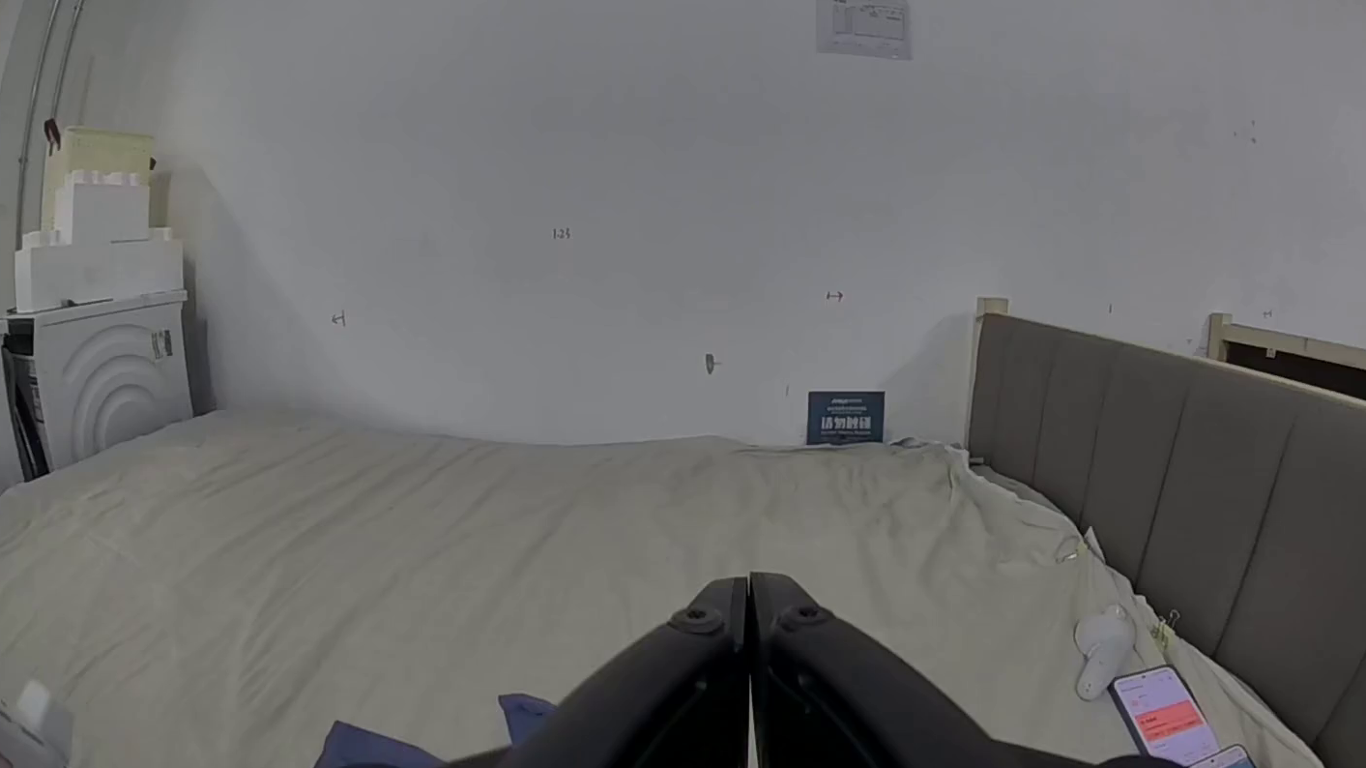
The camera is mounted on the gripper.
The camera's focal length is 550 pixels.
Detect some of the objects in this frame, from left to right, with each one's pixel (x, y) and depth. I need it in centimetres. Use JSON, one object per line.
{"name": "dark blue box", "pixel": [833, 418], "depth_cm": 123.4}
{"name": "smartphone", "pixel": [1162, 716], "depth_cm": 33.6}

